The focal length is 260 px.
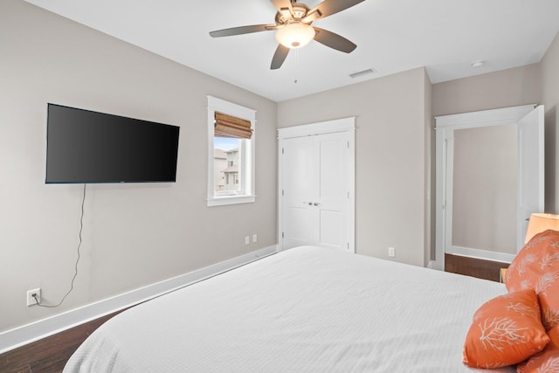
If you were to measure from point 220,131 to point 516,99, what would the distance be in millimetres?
3792

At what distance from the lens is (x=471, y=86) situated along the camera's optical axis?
3.46 metres

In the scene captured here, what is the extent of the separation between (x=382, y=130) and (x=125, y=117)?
308 cm

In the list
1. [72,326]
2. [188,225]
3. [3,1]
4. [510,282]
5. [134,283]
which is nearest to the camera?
[510,282]

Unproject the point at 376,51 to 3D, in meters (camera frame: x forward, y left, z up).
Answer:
(2.87, -1.08, 1.49)

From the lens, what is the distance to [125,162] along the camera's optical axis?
251 cm

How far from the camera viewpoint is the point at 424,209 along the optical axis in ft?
10.7

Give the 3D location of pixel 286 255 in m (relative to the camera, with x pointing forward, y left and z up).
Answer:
(2.12, -0.05, -0.56)

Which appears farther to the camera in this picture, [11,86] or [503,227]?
[503,227]

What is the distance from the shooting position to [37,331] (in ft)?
6.95

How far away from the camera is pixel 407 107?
3.33 metres

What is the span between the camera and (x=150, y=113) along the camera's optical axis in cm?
287

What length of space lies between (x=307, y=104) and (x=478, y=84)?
2321 millimetres

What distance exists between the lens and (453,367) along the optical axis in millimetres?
880

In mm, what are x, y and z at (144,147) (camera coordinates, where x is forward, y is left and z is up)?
(2654, 1382, 402)

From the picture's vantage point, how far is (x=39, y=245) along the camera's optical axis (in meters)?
2.15

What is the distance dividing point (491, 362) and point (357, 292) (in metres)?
0.67

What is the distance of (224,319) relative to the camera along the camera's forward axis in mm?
1171

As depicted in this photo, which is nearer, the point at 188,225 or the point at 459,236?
the point at 188,225

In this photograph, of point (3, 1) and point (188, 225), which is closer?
point (3, 1)

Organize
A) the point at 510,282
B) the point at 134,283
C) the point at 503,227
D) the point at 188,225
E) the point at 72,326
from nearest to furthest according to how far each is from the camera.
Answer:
the point at 510,282, the point at 72,326, the point at 134,283, the point at 188,225, the point at 503,227

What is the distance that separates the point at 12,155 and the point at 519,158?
5118mm

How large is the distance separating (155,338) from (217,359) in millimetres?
296
